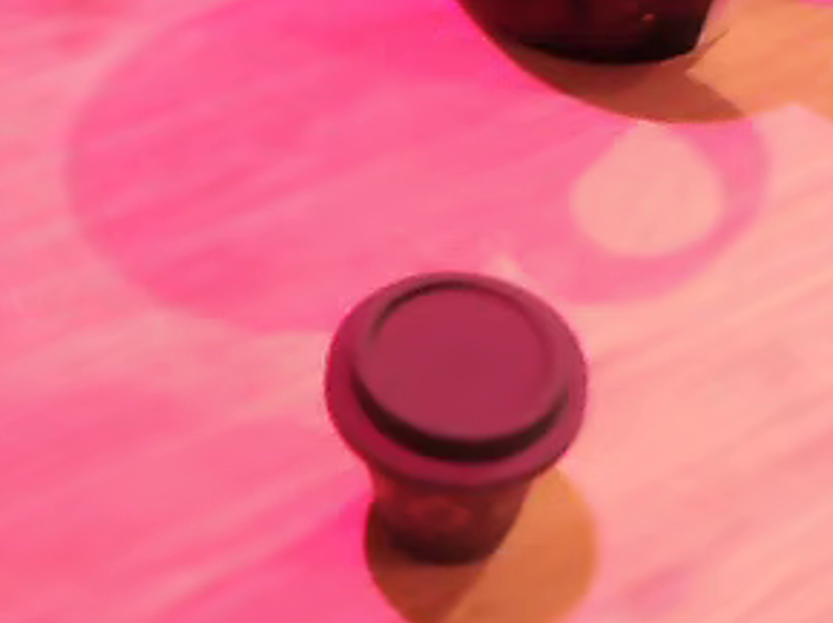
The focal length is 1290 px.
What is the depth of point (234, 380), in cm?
21.9
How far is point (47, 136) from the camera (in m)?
0.243
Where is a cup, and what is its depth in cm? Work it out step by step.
Position in the image: (455, 371)
Opposite edges: (336, 331), (538, 472)
Size in pixels = sqrt((538 - 336)**2 + (472 - 331)**2) = 246 px
Real size ~ 3.4 cm
Distance from the camera = focal length * real size / size in pixels = 1290 * 3.4 / 246 = 17.8 cm
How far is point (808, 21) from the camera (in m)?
0.283
